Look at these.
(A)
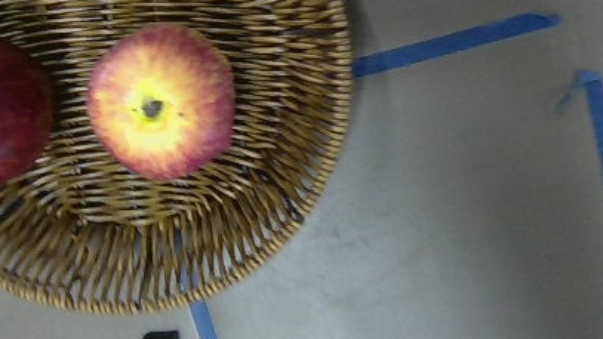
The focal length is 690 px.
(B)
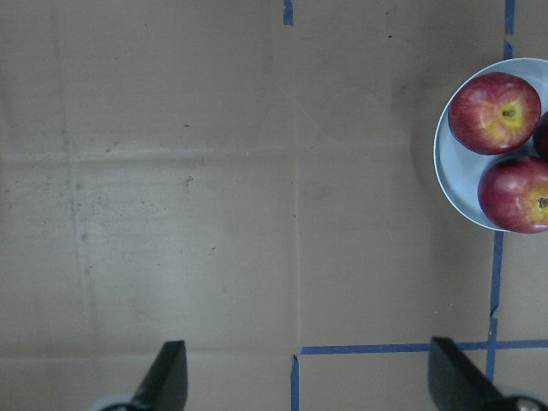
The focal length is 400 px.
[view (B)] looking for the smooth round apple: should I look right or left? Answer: right
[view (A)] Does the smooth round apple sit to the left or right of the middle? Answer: left
